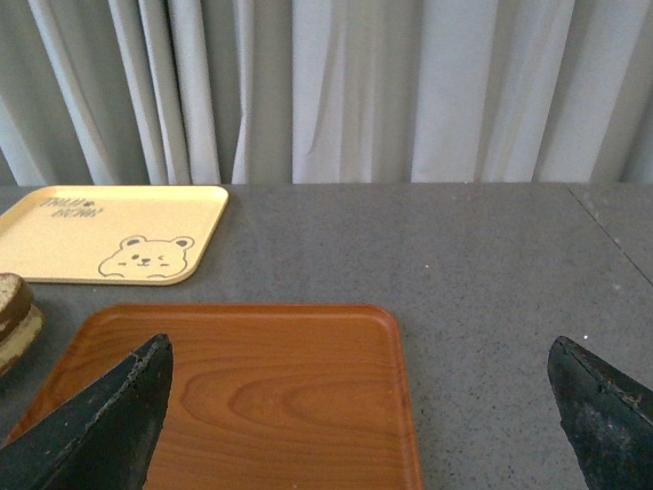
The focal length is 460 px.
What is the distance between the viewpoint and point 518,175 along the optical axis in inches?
26.79

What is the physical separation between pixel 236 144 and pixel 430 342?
1.378 ft

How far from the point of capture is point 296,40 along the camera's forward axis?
584 millimetres

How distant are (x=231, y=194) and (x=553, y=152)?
483 millimetres

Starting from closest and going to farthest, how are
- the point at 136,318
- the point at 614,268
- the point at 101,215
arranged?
the point at 136,318 < the point at 614,268 < the point at 101,215

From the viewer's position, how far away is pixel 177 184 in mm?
703

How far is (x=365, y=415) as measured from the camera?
0.360 meters

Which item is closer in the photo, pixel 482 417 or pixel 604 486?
pixel 604 486

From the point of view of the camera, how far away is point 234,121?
2.184 ft

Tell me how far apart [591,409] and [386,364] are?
328mm

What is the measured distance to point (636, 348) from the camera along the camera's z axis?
42.0cm

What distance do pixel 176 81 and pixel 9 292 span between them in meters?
0.373

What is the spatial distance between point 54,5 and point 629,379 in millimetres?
715

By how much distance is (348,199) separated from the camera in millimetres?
667

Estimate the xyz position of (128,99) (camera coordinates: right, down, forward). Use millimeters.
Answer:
(-288, -211, 656)

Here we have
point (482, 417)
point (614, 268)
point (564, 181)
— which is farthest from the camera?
point (564, 181)

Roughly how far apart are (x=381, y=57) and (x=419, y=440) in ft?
1.555

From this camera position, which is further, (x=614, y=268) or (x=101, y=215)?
(x=101, y=215)

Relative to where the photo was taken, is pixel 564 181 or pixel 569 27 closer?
pixel 569 27

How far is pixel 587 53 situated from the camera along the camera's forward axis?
588 millimetres

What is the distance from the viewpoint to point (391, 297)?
0.483m

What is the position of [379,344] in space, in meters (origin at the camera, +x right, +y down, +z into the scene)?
(0.049, 0.092, 0.423)

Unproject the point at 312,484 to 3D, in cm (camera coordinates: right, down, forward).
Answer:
(-1.0, 16.7, 31.3)
